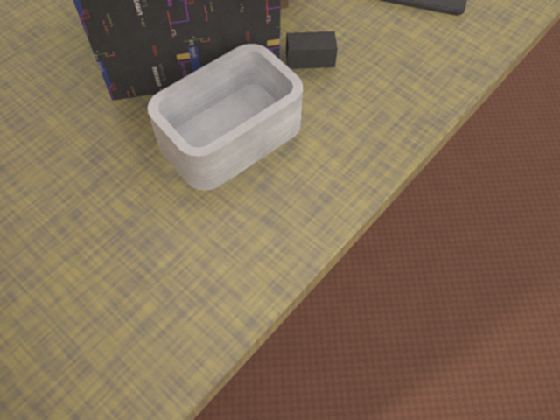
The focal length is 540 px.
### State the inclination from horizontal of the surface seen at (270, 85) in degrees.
90 deg

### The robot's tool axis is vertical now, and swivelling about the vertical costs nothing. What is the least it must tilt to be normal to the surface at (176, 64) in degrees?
90 deg

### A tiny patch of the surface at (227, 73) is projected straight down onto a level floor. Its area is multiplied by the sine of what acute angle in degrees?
0 deg

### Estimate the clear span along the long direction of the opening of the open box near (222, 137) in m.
0.113 m

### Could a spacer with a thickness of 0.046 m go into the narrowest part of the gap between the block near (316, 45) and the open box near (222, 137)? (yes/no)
no

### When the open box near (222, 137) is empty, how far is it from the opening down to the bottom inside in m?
0.045 m

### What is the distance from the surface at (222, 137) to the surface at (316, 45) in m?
0.164 m

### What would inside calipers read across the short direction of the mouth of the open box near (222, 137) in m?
0.066 m

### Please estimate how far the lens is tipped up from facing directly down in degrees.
30 deg

